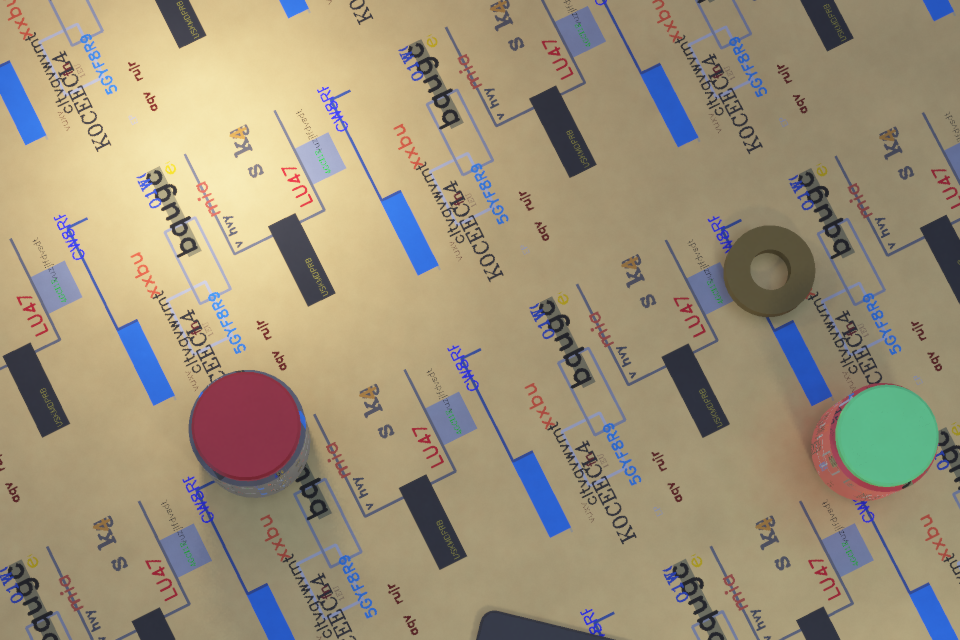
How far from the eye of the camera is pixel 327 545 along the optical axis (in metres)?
2.319

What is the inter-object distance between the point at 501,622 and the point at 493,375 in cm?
19.3

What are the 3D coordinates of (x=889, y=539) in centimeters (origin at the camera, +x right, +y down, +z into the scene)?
(31.9, 17.1, 233.2)

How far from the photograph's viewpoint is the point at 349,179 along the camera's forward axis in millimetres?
2357

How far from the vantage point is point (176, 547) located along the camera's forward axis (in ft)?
7.598

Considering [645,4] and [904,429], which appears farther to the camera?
[645,4]

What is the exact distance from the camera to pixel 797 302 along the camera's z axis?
2.335m

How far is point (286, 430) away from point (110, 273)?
245 millimetres

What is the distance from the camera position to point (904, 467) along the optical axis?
2.214 metres

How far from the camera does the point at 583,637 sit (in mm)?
2308

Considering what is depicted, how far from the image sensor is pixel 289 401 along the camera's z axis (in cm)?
218.8

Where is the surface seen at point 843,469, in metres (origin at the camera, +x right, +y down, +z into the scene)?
(0.271, 0.111, 2.231)

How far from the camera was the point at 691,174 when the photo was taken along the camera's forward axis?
236.5cm

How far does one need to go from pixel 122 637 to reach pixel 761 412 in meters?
0.526

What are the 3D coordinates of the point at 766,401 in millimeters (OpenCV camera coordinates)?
(224, 64, 2344)

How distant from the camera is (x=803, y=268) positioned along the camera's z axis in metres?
2.339

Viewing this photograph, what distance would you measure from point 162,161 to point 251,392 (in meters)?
0.257

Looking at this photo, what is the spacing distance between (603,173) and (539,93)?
0.267 ft

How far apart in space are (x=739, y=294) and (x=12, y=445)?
1.894 ft
